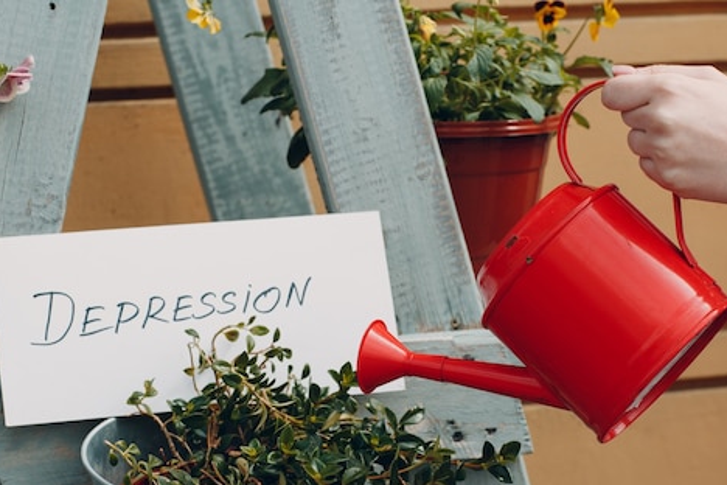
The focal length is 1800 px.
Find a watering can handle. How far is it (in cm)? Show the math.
Position in the image: (578, 177)
Opposite edges: (563, 112), (696, 265)
Size in the image = √((696 - 563)² + (265 - 112)²) = 203 px
Actual size ≈ 14.8 cm
Distance = focal length · actual size / size in the image = 1800 · 14.8 / 203 = 131.2 cm
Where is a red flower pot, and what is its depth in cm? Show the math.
Position in the image: (493, 174)
Opposite edges: (474, 271), (507, 122)
Size in the image = √((507 - 474)² + (271 - 122)²) = 153 px
Actual size ≈ 13.3 cm
Distance = focal length · actual size / size in the image = 1800 · 13.3 / 153 = 156.5 cm
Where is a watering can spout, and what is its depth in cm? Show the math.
Position in the image: (443, 369)
Opposite edges: (359, 353), (566, 406)
Size in the image = √((566 - 359)² + (406 - 353)²) = 214 px
Actual size ≈ 15.8 cm
Distance = focal length · actual size / size in the image = 1800 · 15.8 / 214 = 132.9 cm
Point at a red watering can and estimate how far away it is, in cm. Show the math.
Position in the image: (578, 308)
Opposite edges: (361, 380), (702, 271)
Size in the image = √((702 - 361)² + (380 - 271)²) = 358 px
Actual size ≈ 25.3 cm
Distance = focal length · actual size / size in the image = 1800 · 25.3 / 358 = 127.2 cm
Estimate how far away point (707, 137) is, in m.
1.289
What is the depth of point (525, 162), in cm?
157.6
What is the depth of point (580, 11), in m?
1.983
